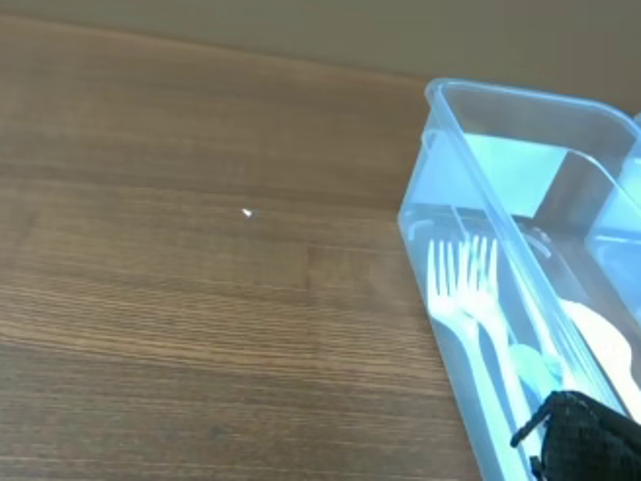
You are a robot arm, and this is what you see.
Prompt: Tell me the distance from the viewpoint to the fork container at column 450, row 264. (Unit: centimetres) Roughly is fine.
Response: 35

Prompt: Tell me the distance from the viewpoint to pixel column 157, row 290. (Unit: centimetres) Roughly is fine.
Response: 34

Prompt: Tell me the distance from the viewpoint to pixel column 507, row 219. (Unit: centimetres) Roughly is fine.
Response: 29

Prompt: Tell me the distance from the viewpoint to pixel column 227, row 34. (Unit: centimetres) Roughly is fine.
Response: 58

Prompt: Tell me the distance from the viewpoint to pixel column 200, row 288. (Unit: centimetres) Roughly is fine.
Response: 35

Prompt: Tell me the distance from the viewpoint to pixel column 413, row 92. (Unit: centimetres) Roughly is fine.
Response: 61

